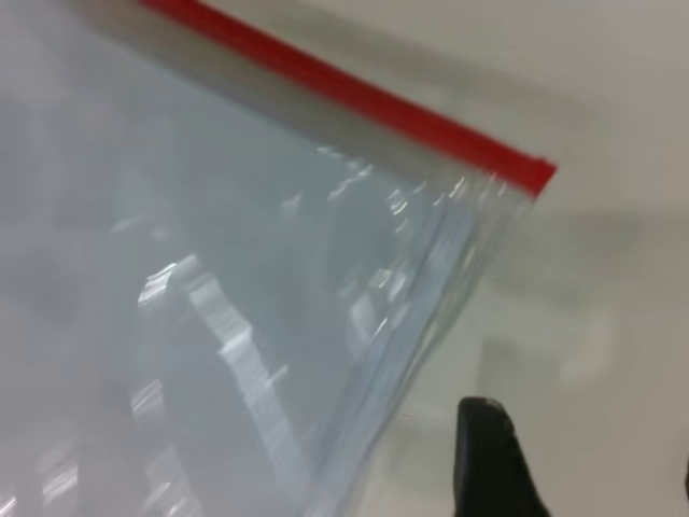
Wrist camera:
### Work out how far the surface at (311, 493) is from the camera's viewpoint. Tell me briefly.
The camera is separated from the surface at (311, 493) by 21.6 centimetres.

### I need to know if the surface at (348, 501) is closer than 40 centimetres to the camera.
Yes

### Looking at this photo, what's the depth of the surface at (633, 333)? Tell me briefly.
The z-distance from the camera to the surface at (633, 333) is 20.1 centimetres.

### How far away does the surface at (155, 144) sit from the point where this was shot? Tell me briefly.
Relative to the camera, the surface at (155, 144) sits at a depth of 22.2 centimetres.

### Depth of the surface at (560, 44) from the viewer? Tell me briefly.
Relative to the camera, the surface at (560, 44) sits at a depth of 20.1 centimetres.

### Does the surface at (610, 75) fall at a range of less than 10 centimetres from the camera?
No

